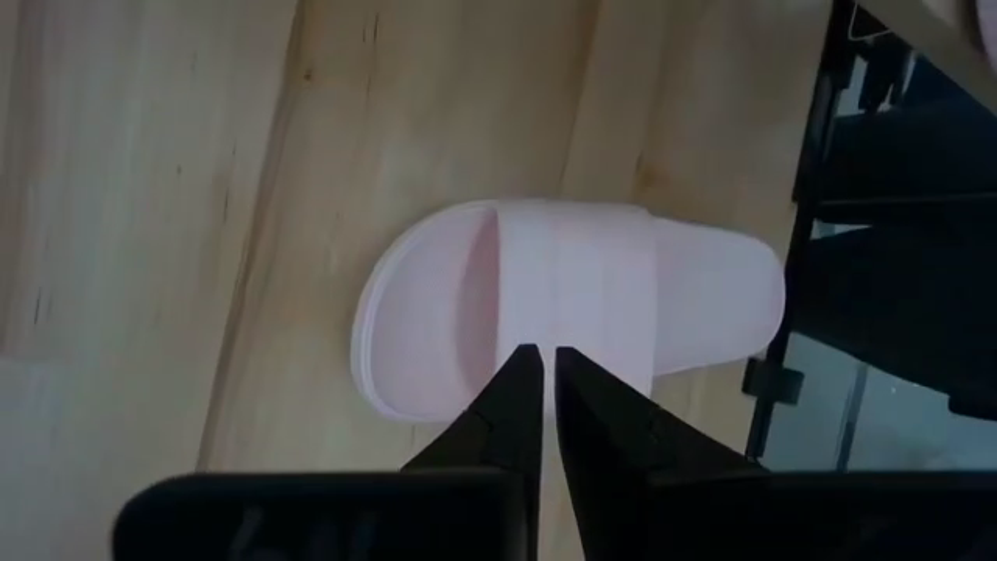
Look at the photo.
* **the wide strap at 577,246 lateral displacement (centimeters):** 2.0 to the right
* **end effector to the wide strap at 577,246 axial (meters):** 0.103
